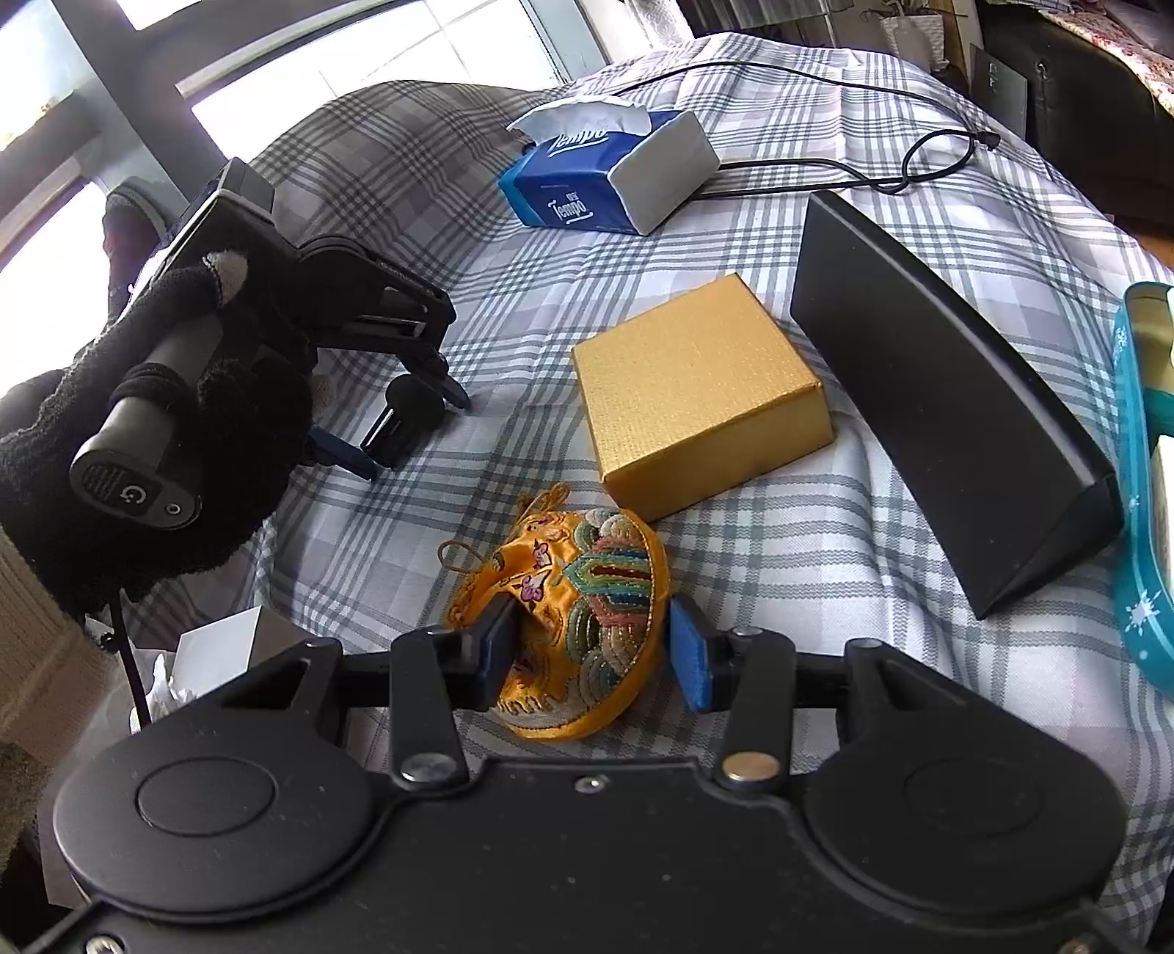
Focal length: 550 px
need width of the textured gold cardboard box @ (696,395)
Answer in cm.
8.3 cm

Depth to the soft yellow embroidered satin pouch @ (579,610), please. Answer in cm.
12.9 cm

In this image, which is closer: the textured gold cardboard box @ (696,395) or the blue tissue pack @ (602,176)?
The textured gold cardboard box

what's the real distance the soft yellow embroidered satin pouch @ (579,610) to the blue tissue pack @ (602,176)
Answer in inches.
11.9 in

